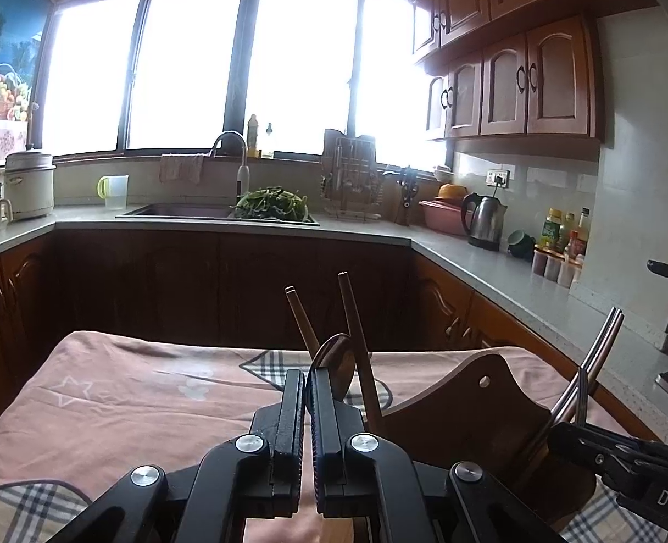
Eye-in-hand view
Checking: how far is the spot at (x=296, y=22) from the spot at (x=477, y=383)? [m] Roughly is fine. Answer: 2.1 metres
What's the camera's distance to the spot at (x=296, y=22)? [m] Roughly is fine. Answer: 1.6 metres
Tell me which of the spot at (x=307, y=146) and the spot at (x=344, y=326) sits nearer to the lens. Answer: The spot at (x=344, y=326)
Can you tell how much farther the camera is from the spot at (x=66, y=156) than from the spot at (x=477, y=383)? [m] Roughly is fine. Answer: 1.3 metres
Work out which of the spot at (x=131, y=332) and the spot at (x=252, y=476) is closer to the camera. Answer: The spot at (x=252, y=476)
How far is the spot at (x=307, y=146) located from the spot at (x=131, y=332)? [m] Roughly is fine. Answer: 1.3 metres
